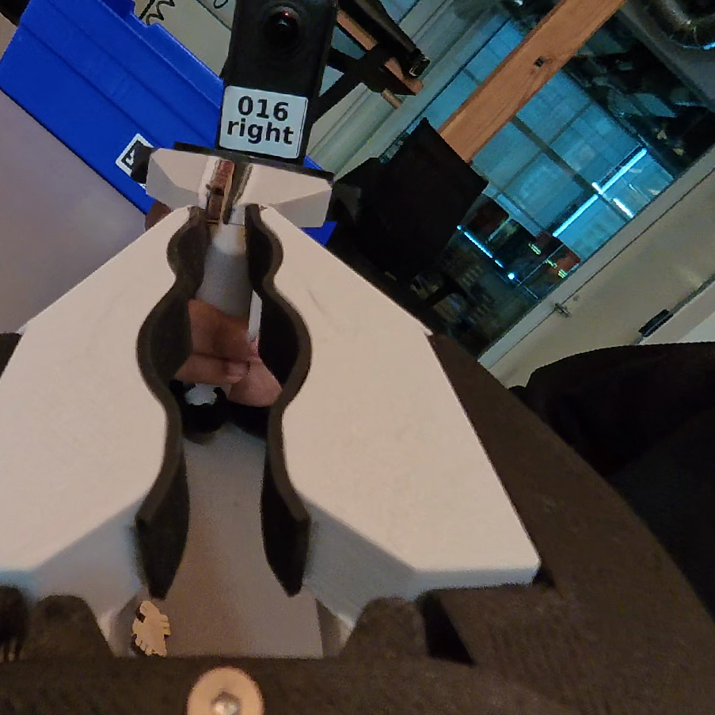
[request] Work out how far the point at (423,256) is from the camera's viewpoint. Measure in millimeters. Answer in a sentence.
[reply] Seen from the camera, the point at (423,256) lies at a depth of 2679 mm.
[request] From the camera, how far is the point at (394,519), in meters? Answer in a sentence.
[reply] The distance between the lens and the point at (394,519) is 0.074 m.
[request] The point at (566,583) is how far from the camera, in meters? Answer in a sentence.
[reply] Looking through the camera, the point at (566,583) is about 0.072 m away.
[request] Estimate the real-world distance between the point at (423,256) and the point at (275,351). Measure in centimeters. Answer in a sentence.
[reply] The vector from the point at (423,256) to the point at (275,351) has a length of 261.9 cm.
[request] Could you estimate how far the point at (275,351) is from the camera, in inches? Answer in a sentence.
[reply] The range from the camera to the point at (275,351) is 4.3 in.
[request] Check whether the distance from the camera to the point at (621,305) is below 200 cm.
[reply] No.
